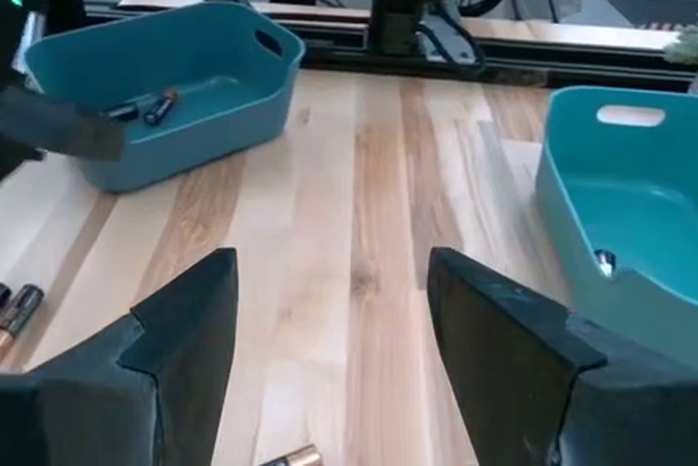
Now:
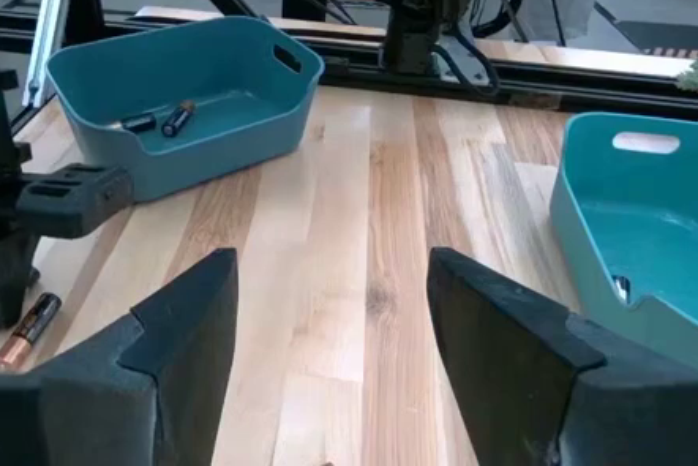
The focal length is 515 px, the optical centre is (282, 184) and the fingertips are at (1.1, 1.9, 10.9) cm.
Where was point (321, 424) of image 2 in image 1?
[304, 407]
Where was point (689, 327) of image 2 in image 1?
[670, 299]
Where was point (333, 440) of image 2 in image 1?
[317, 422]
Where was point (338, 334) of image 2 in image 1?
[322, 316]
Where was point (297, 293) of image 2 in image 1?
[282, 277]
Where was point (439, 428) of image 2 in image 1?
[423, 410]
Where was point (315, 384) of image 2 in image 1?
[298, 367]
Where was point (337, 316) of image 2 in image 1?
[321, 299]
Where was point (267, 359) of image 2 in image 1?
[251, 342]
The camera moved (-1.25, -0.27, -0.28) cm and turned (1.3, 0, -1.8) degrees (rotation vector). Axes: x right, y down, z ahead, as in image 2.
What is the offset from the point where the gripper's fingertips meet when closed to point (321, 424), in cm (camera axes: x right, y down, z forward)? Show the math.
In image 1: (304, 407)
Lens distortion: small
Corrected for the turn = (304, 407) rotated by (-1.3, 0, 1.8) degrees = (297, 422)
Shift in x = 297 - 321 = -24 px
Pixels from centre = 297 - 282 = 15 px
Depth = (focal length × move right - pixels from centre × move ahead) / shift = (515 × (-1.25) - 15 × (-0.28)) / (-24) = (-643.75 - (-4.2)) / (-24) = -639.55 / (-24) = 26.6 cm
Right of the camera = (x - centre x) × depth / focal length = (321 - 282) × 26.6 / 515 = 2.0 cm
Down from the camera = (y - centre y) × depth / focal length = (424 - 184) × 26.6 / 515 = 12.4 cm
Offset = (right, down, depth) - fingertips = (2.0, 12.4, 26.6) - (1.1, 1.9, 10.9) = (0.9, 10.5, 15.7) cm
If I closed now, would that point be between the fingertips? no
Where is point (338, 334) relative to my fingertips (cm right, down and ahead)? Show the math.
In image 1: (322, 316)
Lens distortion: small
Corrected for the turn = (322, 316) rotated by (-1.3, 0, 1.8) degrees = (318, 330)
Shift in x = 318 - 338 = -20 px
Pixels from centre = 318 - 282 = 36 px
Depth = (focal length × move right - pixels from centre × move ahead) / shift = (515 × (-1.25) - 36 × (-0.28)) / (-20) = (-643.75 - (-10.08)) / (-20) = -633.67 / (-20) = 31.7 cm
Right of the camera = (x - centre x) × depth / focal length = (338 - 282) × 31.7 / 515 = 3.4 cm
Down from the camera = (y - centre y) × depth / focal length = (334 - 184) × 31.7 / 515 = 9.2 cm
Offset = (right, down, depth) - fingertips = (3.4, 9.2, 31.7) - (1.1, 1.9, 10.9) = (2.3, 7.3, 20.8) cm
If I closed now, would that point be between the fingertips? no
